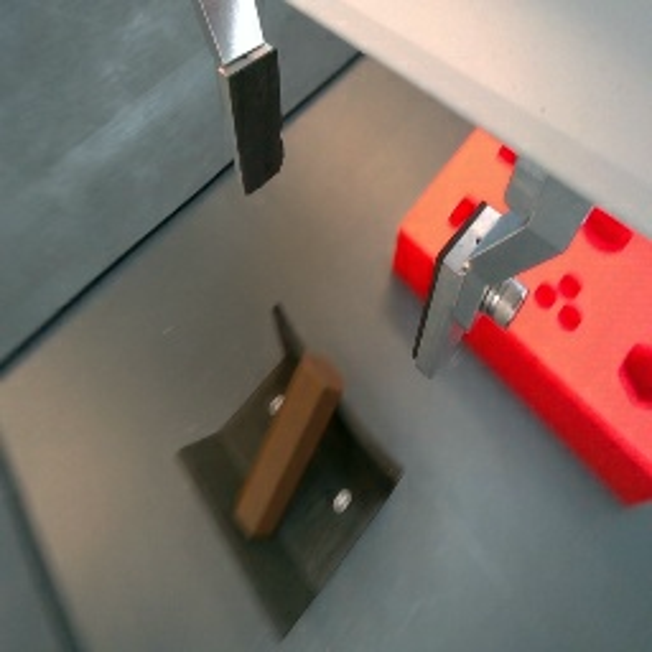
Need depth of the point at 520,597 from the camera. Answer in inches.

10.9 inches from the camera.

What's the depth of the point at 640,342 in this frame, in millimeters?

Maybe 282 millimeters.

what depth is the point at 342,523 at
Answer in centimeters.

Maybe 29.3 centimeters.

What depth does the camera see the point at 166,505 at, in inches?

Its depth is about 12.2 inches.

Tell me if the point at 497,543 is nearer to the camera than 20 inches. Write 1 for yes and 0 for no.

1

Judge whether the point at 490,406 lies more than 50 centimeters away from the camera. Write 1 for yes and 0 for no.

0

